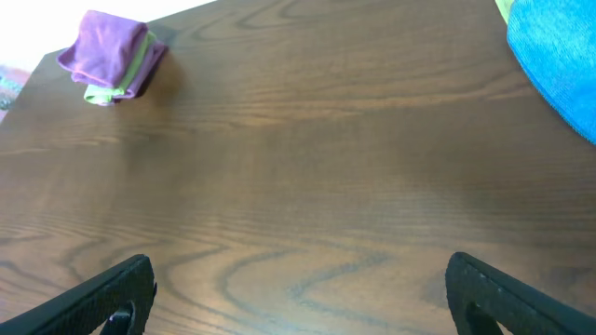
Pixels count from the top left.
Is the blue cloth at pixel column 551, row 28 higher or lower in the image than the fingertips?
higher
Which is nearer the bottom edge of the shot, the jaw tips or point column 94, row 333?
point column 94, row 333
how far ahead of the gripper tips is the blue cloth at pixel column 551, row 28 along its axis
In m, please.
0.30
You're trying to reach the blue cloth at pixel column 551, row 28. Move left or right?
right
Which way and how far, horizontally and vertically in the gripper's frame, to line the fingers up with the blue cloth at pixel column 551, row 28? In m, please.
0.28 to the right; 0.07 up
